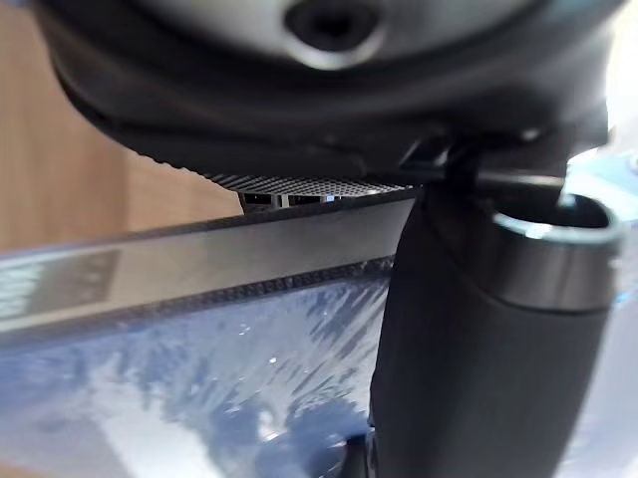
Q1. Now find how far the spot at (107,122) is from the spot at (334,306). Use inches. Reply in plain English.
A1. The distance of the spot at (334,306) from the spot at (107,122) is about 2.9 inches.

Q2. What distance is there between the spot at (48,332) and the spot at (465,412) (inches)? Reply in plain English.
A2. The distance of the spot at (48,332) from the spot at (465,412) is about 4.5 inches.

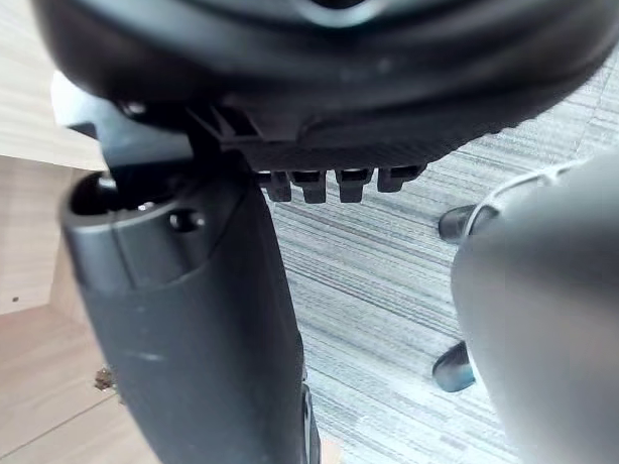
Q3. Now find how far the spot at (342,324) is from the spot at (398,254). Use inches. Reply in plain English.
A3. The distance of the spot at (398,254) from the spot at (342,324) is about 7.0 inches.

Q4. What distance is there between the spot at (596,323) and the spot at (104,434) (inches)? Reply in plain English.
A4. The distance of the spot at (596,323) from the spot at (104,434) is about 25.5 inches.

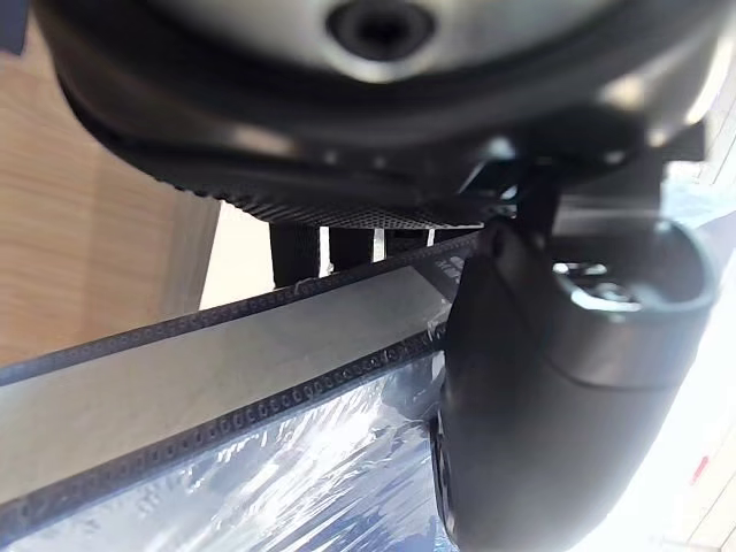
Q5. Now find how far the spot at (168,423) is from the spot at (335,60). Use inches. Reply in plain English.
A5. The distance of the spot at (335,60) from the spot at (168,423) is about 2.8 inches.

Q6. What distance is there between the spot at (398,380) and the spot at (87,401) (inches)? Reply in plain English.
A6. The distance of the spot at (398,380) from the spot at (87,401) is about 2.5 inches.

